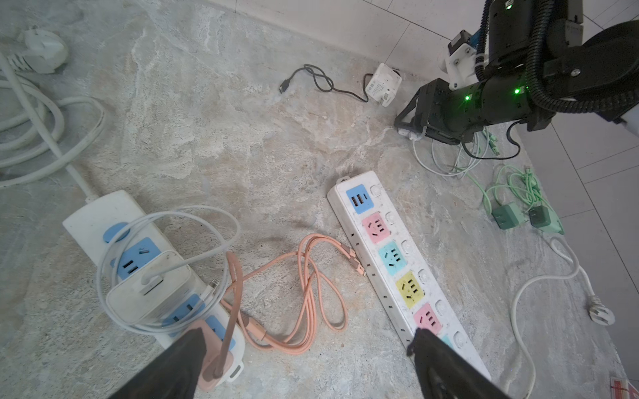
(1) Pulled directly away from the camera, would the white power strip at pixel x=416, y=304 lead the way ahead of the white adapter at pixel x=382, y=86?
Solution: No
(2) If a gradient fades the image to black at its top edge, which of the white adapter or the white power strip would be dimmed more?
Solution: The white adapter
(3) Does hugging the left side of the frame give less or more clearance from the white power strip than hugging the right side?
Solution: More
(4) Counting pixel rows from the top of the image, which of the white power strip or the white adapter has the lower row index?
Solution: The white adapter
